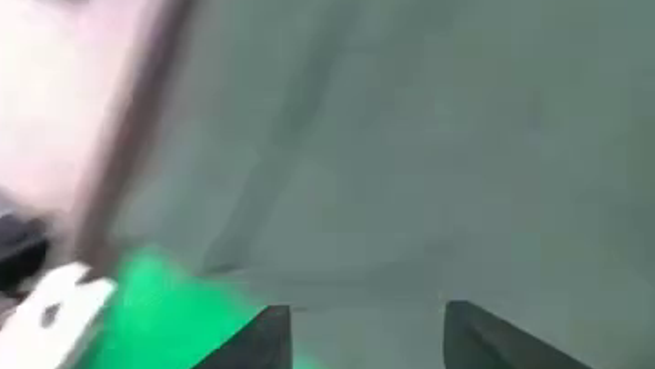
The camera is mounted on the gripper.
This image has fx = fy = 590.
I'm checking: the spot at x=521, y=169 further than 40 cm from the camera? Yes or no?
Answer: no
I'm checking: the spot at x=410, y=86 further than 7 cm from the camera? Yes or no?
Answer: yes
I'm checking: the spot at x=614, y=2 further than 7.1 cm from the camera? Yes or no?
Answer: yes
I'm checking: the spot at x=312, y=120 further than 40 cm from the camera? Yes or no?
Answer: no
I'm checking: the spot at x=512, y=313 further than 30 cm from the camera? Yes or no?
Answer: no
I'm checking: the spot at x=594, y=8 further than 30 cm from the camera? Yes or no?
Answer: no
